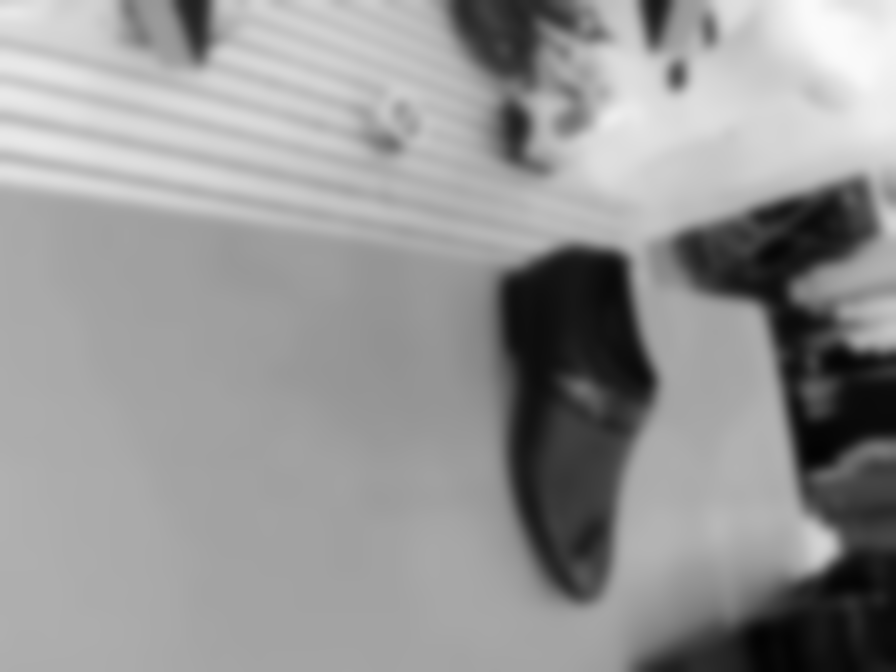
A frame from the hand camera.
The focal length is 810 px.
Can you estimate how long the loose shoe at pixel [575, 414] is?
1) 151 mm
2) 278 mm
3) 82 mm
2) 278 mm
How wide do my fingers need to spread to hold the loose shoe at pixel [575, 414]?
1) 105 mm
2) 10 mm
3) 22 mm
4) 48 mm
1) 105 mm
